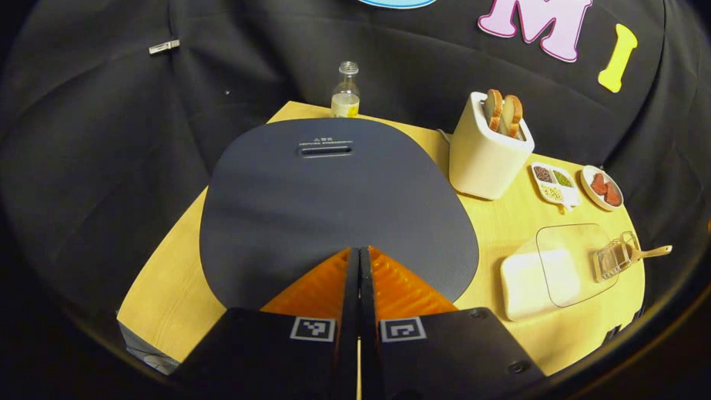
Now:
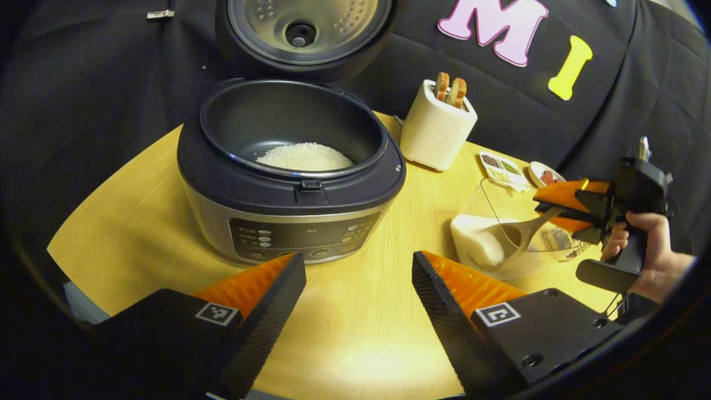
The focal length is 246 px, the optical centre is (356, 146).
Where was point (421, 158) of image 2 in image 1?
[473, 189]
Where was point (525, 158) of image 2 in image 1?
[574, 159]
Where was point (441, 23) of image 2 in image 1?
[482, 20]
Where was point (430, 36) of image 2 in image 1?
[471, 36]
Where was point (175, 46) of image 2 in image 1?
[190, 76]
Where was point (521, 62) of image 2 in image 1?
[571, 57]
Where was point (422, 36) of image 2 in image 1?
[462, 37]
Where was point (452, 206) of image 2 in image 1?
[504, 242]
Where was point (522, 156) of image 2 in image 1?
[571, 157]
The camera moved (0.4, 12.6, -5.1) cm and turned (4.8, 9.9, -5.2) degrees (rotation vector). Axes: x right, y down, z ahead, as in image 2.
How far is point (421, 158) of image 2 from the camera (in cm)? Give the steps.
Same point in image 1: (473, 189)
Lens distortion: too large to triangulate
Depth ≈ 53.1 cm
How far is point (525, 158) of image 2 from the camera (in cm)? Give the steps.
Same point in image 1: (574, 159)
Lens distortion: too large to triangulate
Depth ≈ 86.7 cm
